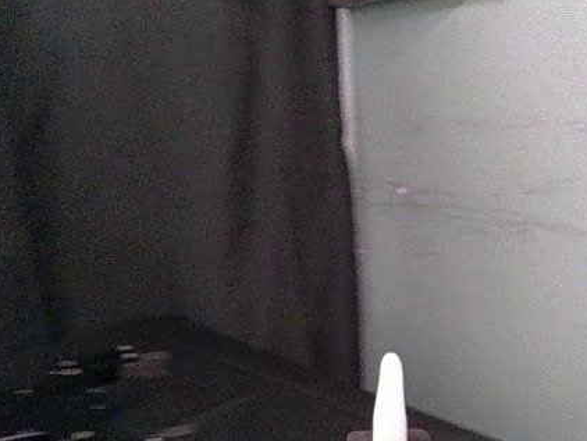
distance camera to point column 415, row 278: 89 cm.
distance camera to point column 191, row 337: 80 cm.
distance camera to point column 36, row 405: 37 cm.
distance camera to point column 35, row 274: 78 cm.
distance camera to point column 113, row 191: 82 cm.
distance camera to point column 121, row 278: 86 cm.
